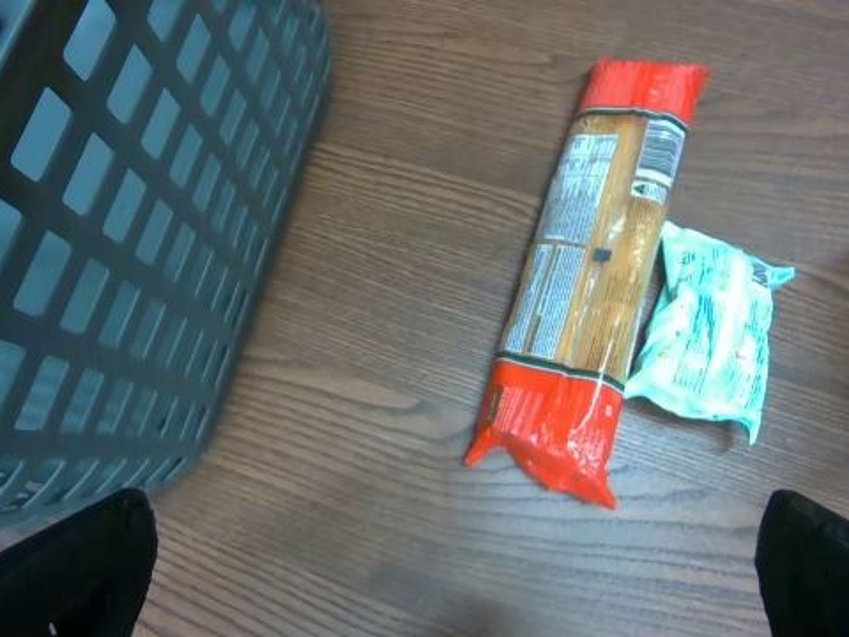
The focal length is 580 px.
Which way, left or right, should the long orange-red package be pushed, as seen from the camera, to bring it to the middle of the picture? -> left
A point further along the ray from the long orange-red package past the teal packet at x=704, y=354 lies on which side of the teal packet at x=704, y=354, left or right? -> right
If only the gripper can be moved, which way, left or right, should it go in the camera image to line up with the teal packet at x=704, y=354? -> right
